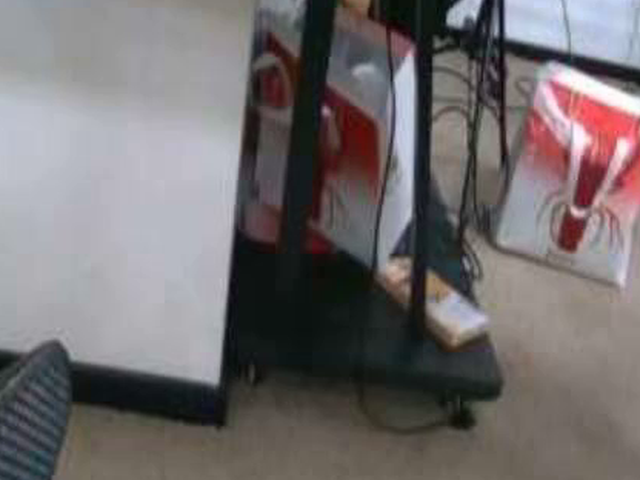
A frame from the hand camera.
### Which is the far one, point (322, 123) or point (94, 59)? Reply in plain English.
It's point (322, 123).

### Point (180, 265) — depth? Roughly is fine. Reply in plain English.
Looks like 0.96 m.

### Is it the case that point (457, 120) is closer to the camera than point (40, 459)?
No

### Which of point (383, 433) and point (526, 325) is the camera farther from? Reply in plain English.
My answer is point (526, 325).

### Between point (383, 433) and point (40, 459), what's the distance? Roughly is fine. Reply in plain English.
Estimated: 1.02 m.

